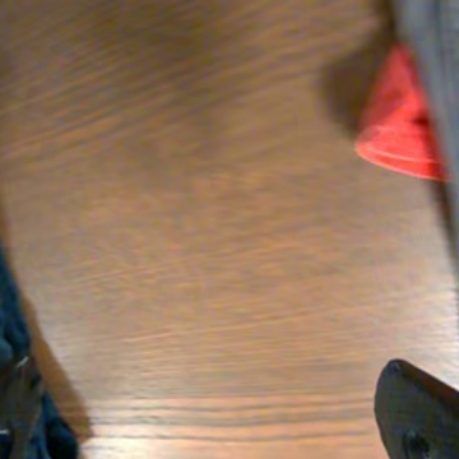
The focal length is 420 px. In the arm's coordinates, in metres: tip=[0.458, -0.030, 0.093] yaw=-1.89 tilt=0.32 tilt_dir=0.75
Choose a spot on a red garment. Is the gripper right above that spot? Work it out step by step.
Red garment: pixel (395, 144)
Where the gripper would land: (270, 247)
Offset right in the image ~ 0.046 m
Offset up in the image ~ 0.048 m
Image right, in the arm's axes = (cos(yaw), sin(yaw)) = (cos(-1.89), sin(-1.89)) = (-0.314, -0.949)
Image up, in the arm's axes = (-sin(yaw), cos(yaw)) = (0.949, -0.314)
Move = offset right * image right + offset up * image up = 0.046 * (-0.314, -0.949) + 0.048 * (0.949, -0.314) = (0.031, -0.059) m
New position = tip + move = (0.458, -0.030) + (0.031, -0.059) = (0.489, -0.089) m
Length of the move = sqrt(0.031**2 + (-0.059)**2) = 0.067 m
Lined up (within 0.02 m)? 0.067 >= 0.02, so no
